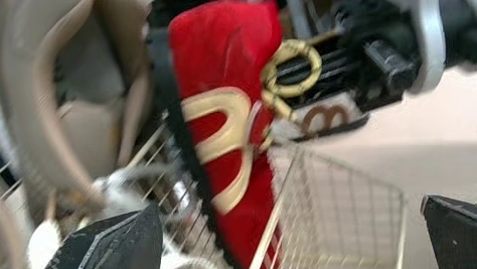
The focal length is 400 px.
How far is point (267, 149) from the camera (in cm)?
20.9
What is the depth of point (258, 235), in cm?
22.0
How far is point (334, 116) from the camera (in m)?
0.48
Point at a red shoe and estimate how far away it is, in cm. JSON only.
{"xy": [223, 41], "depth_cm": 17.9}
